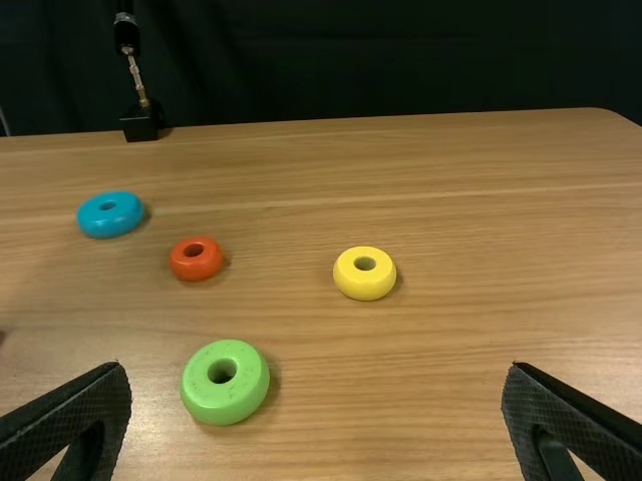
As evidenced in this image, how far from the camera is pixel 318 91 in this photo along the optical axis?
67.3cm

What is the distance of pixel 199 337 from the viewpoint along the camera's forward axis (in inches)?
11.01

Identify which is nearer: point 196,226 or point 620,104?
point 196,226

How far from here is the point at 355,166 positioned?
47.0 centimetres

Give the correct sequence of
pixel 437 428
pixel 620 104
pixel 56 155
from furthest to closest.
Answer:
pixel 620 104 → pixel 56 155 → pixel 437 428

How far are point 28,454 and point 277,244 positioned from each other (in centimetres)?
29.8

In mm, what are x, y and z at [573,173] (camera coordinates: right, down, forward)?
(294, -78, 439)

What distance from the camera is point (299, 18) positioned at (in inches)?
23.97

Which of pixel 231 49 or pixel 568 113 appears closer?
pixel 568 113

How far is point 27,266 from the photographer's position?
1.148ft

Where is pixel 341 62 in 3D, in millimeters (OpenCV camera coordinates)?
(45, -299, 644)

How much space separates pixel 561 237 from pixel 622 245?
1.94 inches

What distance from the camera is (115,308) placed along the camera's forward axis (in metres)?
0.30

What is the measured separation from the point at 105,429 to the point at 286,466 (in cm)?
15.0

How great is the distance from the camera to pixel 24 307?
0.31 meters

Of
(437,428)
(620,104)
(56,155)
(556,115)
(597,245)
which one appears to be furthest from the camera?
(620,104)

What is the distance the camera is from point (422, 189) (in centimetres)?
42.4

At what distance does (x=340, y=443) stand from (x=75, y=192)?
16.23 inches

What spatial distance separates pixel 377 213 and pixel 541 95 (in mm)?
475

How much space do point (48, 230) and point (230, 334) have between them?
0.818 ft

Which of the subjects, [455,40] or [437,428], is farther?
[455,40]

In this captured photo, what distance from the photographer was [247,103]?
692 millimetres

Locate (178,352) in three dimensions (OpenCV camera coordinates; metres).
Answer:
(-0.095, 0.077, 0.270)
